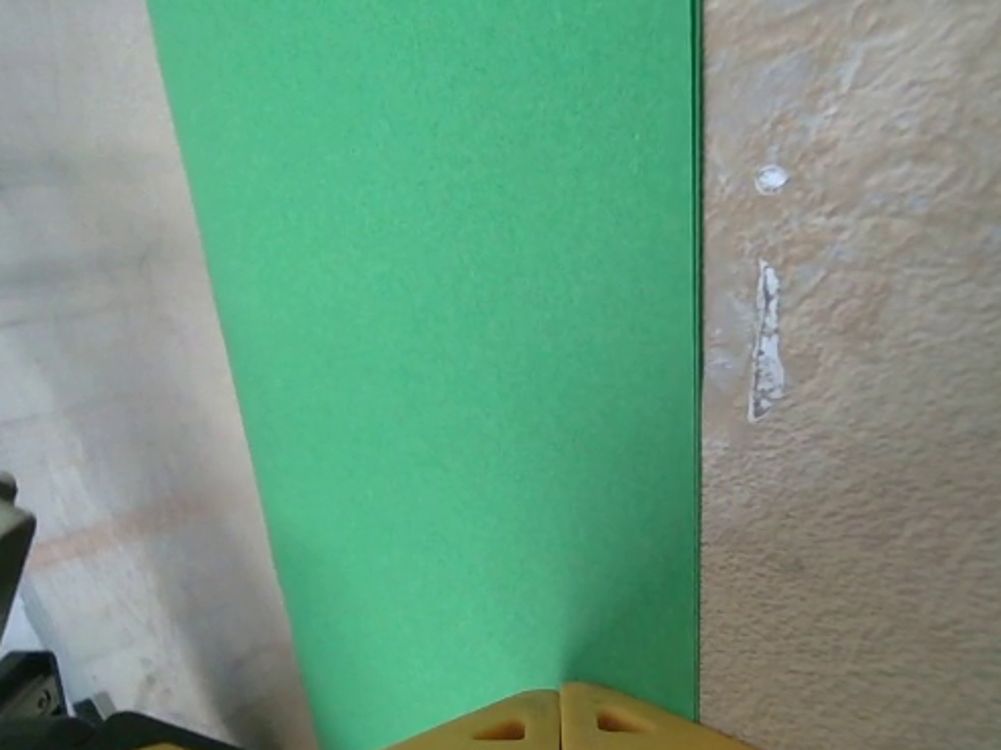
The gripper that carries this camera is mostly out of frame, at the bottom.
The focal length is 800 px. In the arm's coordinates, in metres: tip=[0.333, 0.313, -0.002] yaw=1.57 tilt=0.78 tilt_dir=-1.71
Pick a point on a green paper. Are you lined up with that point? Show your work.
Green paper: at (440, 143)
Going straight down, the gripper lands at: (573, 721)
Gap right in the image ≈ -0.017 m
Gap up in the image ≈ 0.064 m
Image right, in the arm's axes = (cos(yaw), sin(yaw)) = (cos(1.57), sin(1.57)) = (0.001, 1.000)
Image up, in the arm's axes = (-sin(yaw), cos(yaw)) = (-1.000, 0.001)
Move = gap right × image right + gap up × image up = -0.017 × (0.001, 1.000) + 0.064 × (-1.000, 0.001) = (-0.064, -0.017) m
Goal = tip + move = (0.333, 0.313) + (-0.064, -0.017) = (0.269, 0.296) m
Distance to move = √((-0.064)² + (-0.017)²) = 0.066 m
Lined up (within 0.02 m)? 0.066 ≥ 0.02, so no
